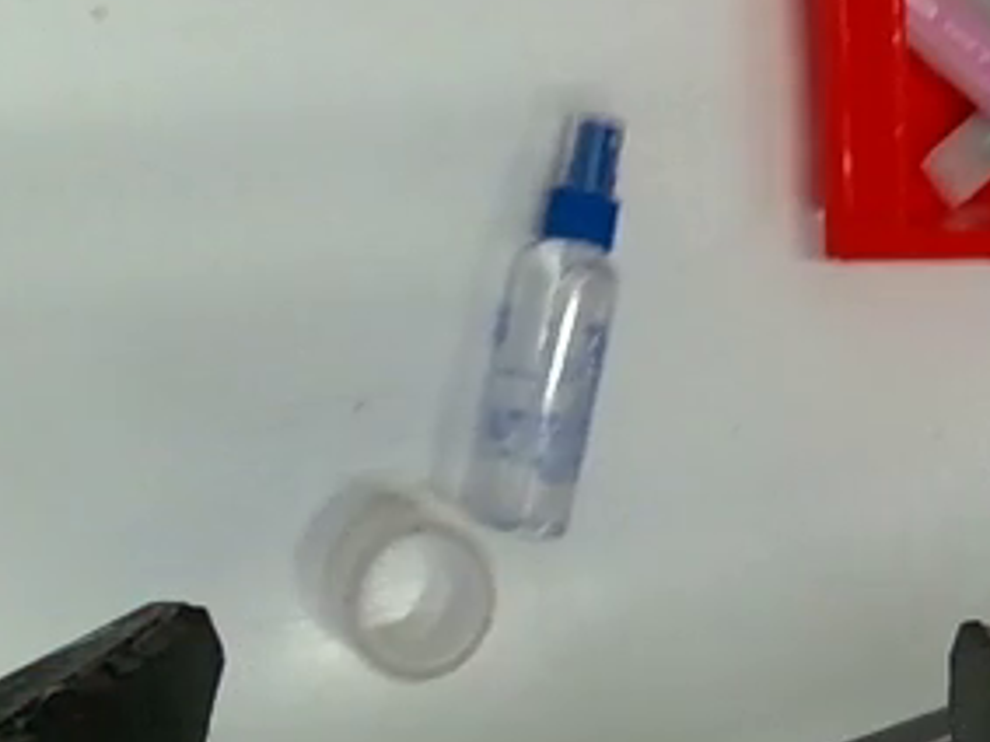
<question>Estimate the blue-capped bottle near [547, 355]'s real width, not how big it looks in the image.
[A] 3 cm [B] 6 cm</question>
<answer>A</answer>
<question>i need the depth for the purple marker near [960, 40]
[A] 82 cm [B] 28 cm [C] 48 cm</question>
<answer>C</answer>
<question>Give me the longest visible dimension of the blue-capped bottle near [547, 355].
[A] 2 cm [B] 7 cm [C] 4 cm [D] 13 cm</question>
<answer>D</answer>
<question>Work out how far the blue-capped bottle near [547, 355] is from the camera's viewpoint.
[A] 16 cm [B] 71 cm [C] 27 cm [D] 44 cm</question>
<answer>D</answer>
<question>Not the pixel distance, the real one: how far is the blue-capped bottle near [547, 355] from the purple marker near [960, 40]?
[A] 19 cm [B] 9 cm [C] 4 cm [D] 38 cm</question>
<answer>A</answer>
